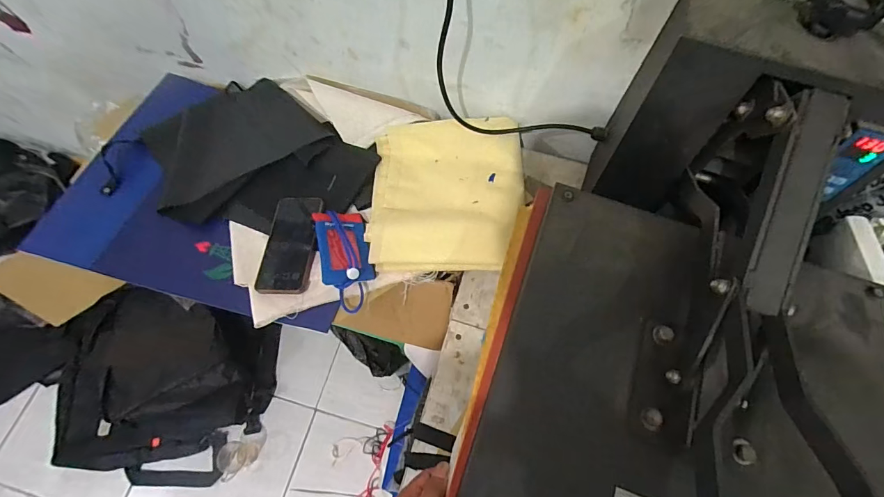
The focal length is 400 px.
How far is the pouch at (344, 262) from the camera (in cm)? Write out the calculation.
Edge pixels: (338, 213), (354, 313)
Real span ≈ 15.3 cm
Span in the image = √((354 − 338)² + (313 − 213)²) = 101 px
Depth = focal length × real span / span in the image = 400 × 15.3 / 101 = 60.6 cm
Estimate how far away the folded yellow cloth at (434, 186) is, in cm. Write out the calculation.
Edge pixels: (371, 196), (523, 195)
Real span ≈ 24.9 cm
Span in the image = √((523 − 371)² + (196 − 195)²) = 152 px
Depth = focal length × real span / span in the image = 400 × 24.9 / 152 = 65.5 cm
